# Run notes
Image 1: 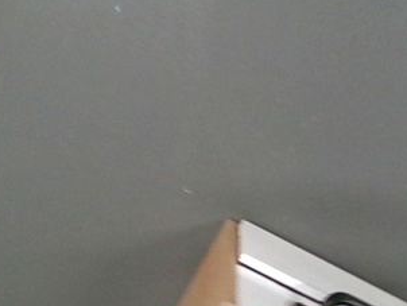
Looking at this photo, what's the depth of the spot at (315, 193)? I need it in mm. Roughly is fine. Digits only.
568
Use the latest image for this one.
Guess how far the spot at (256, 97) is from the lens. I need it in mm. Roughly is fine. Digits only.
551
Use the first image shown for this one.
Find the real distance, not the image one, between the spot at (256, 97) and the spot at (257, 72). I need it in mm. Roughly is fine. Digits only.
27
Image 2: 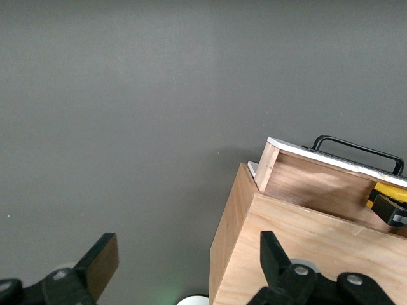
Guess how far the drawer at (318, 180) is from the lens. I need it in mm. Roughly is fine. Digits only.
462
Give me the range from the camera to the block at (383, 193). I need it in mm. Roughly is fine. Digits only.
413
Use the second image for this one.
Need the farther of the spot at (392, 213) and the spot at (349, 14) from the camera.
spot at (349, 14)
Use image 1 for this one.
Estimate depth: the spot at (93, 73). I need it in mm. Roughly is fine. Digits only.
555
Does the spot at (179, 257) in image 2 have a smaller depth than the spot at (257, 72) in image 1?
No
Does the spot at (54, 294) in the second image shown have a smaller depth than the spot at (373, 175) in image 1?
Yes
